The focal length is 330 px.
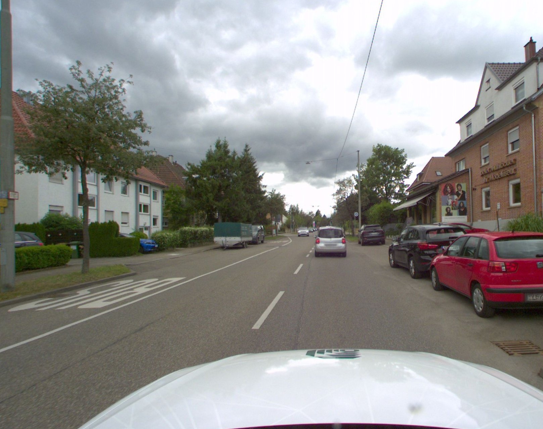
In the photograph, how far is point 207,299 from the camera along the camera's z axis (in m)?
7.14

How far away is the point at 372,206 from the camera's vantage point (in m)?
40.6

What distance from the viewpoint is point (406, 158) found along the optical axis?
4540cm

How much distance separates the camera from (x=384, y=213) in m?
34.6

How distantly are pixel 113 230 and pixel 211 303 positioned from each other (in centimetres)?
1567

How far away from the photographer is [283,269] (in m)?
11.7

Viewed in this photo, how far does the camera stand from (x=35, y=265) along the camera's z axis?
14.1 metres

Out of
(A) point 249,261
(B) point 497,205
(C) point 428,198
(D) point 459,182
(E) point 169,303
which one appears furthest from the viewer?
(C) point 428,198

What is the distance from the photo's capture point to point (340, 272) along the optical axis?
1050 centimetres

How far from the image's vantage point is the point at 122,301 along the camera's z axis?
7701 mm

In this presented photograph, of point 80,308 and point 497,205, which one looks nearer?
point 80,308

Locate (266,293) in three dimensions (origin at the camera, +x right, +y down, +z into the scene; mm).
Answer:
(-78, 1802, 7593)

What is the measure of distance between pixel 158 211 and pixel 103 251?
19.0 meters

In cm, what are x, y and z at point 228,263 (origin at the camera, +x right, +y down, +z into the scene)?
(-174, 212, 1454)

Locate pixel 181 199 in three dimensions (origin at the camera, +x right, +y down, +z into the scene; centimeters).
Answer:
(-1065, -181, 4292)

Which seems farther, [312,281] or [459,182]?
[459,182]

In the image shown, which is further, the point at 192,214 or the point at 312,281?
the point at 192,214

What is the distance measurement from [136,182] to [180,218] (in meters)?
11.0

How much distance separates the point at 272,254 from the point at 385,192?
34.3 metres

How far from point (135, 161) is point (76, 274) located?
4277 mm

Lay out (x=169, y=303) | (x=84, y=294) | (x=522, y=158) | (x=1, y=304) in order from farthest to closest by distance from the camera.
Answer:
1. (x=522, y=158)
2. (x=84, y=294)
3. (x=1, y=304)
4. (x=169, y=303)

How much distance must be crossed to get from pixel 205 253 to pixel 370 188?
29.3m

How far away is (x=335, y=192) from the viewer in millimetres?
40771
